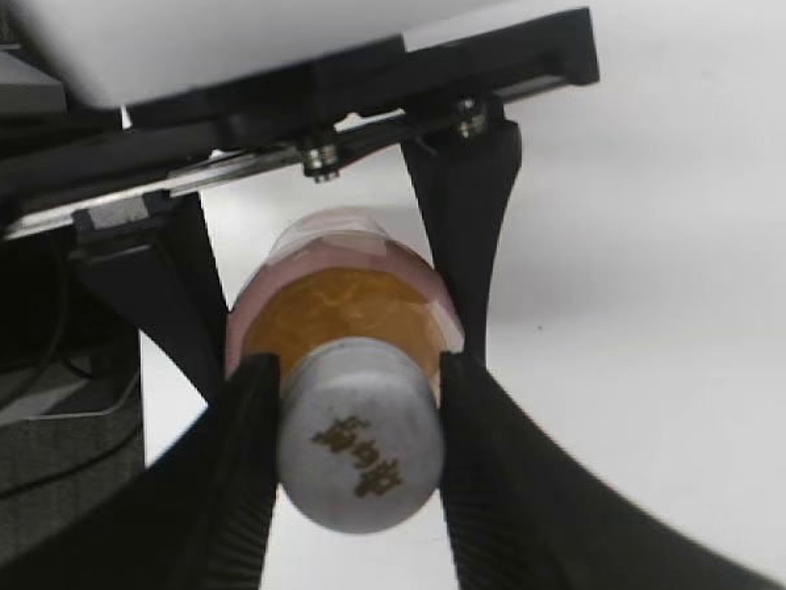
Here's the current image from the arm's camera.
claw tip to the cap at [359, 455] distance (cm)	1.5
